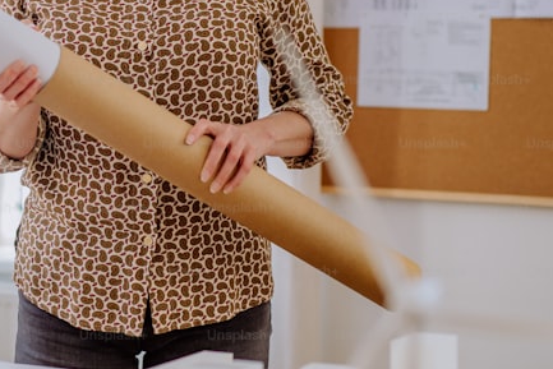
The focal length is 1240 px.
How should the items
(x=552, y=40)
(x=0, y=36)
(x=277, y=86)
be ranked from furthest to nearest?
(x=552, y=40), (x=277, y=86), (x=0, y=36)

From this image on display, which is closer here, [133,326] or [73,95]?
[73,95]

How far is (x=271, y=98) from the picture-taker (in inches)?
87.2

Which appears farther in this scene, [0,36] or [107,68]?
[107,68]

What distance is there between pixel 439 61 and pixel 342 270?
3.99ft

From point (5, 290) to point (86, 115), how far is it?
200cm

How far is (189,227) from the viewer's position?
2.05 metres

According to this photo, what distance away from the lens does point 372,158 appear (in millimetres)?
3117

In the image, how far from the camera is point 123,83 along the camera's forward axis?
1.81 m

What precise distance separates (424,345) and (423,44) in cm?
168

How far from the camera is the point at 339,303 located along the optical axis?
320 centimetres

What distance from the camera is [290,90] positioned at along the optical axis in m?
2.19

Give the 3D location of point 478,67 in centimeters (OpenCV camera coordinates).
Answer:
(48, -28, 302)

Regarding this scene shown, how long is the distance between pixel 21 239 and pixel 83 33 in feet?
1.30

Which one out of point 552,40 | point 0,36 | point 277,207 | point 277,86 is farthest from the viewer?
point 552,40

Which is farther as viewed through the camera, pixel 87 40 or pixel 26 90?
pixel 87 40

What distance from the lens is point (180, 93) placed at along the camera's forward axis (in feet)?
6.64

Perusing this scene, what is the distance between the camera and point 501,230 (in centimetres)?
304

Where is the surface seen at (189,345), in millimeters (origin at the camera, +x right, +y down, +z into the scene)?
(-142, 262, 2044)

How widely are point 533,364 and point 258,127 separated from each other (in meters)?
1.35

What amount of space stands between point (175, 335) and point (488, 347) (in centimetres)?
124

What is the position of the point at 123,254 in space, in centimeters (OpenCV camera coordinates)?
(-25, 11, 203)

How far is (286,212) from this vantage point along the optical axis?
1.88m
